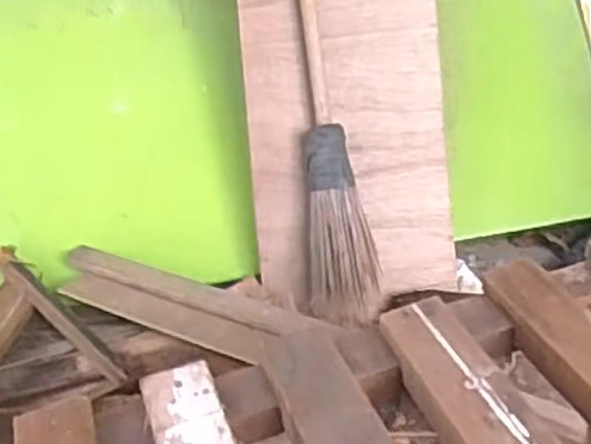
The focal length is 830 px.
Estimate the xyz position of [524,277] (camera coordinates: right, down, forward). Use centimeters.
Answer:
(20.6, 5.0, 73.9)

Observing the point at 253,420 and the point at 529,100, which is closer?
the point at 253,420

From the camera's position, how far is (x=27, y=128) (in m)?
1.419

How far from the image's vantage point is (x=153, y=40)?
1.450 m

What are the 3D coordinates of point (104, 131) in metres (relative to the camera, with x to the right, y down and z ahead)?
(-0.331, -0.158, 1.443)

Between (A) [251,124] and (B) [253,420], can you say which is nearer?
(B) [253,420]

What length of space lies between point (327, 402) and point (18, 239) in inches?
35.51

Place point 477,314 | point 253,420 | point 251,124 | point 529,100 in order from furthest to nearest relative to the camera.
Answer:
point 529,100
point 251,124
point 477,314
point 253,420

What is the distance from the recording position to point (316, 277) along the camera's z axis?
1284 millimetres

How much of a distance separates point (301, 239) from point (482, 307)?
2.052 feet

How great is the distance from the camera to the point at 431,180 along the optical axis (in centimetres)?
136.8

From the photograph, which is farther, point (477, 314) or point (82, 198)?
point (82, 198)

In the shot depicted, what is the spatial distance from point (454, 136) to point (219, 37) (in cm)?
47.1

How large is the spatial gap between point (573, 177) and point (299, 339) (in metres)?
0.931

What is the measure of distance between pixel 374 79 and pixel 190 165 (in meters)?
0.359

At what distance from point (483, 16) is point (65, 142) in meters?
0.793

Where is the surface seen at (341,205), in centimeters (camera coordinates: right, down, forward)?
(7.2, -2.5, 126.1)

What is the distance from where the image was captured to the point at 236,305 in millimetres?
1251

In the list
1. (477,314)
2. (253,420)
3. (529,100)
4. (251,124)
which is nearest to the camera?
(253,420)

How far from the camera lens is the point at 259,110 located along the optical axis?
1333 millimetres

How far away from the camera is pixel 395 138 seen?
1.353m

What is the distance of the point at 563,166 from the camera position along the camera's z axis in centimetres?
147.4

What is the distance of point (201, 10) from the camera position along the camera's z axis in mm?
1444
